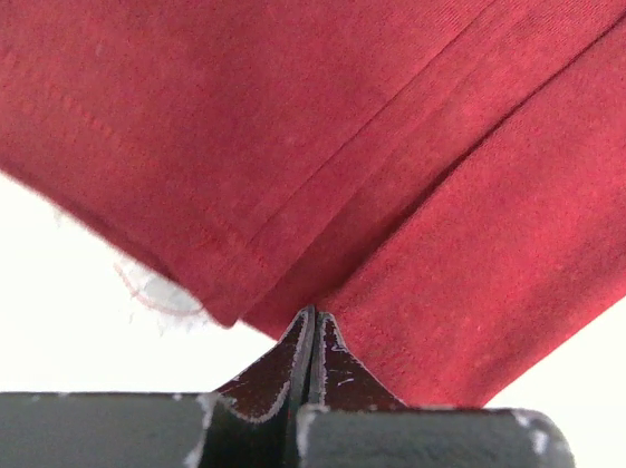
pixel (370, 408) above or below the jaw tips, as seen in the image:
below
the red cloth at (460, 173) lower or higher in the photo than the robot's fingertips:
higher
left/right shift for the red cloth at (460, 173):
1.8 inches right
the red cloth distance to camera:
5.6 inches
